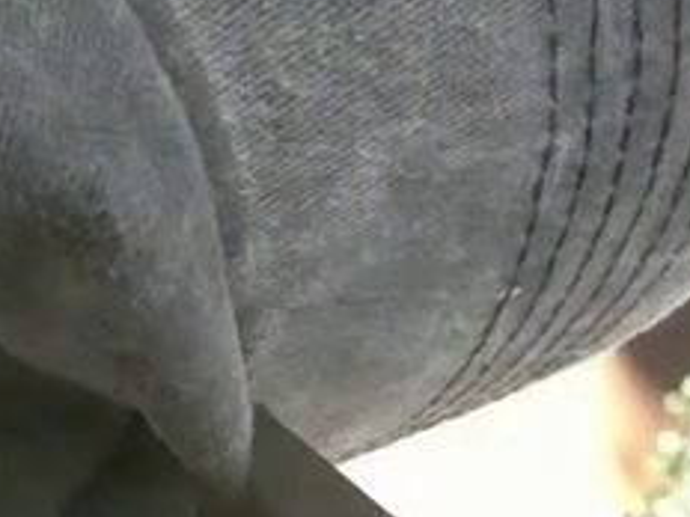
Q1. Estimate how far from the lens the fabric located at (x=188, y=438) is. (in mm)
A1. 84 millimetres

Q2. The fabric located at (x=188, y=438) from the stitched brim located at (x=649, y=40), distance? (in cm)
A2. 7 centimetres

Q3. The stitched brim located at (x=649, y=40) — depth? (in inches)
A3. 4 inches

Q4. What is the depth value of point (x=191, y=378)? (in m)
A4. 0.08 metres

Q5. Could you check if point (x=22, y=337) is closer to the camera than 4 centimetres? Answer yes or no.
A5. no

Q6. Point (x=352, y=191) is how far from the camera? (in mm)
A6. 100 millimetres

